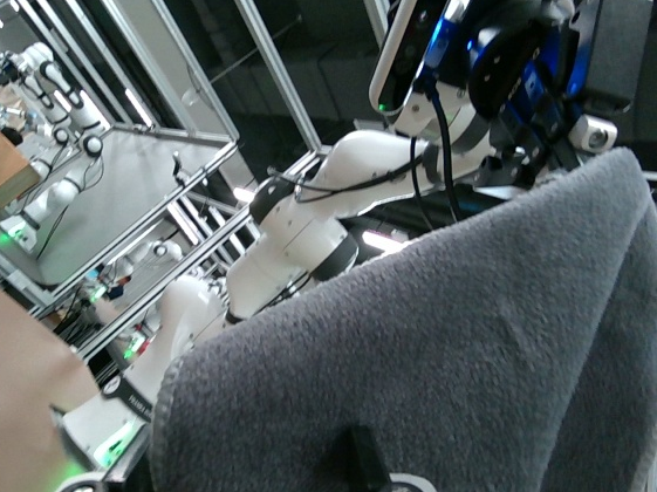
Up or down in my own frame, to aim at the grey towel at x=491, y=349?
Up.
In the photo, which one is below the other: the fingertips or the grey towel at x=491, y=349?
The fingertips.
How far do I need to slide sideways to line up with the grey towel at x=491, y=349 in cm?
8.4 centimetres right.
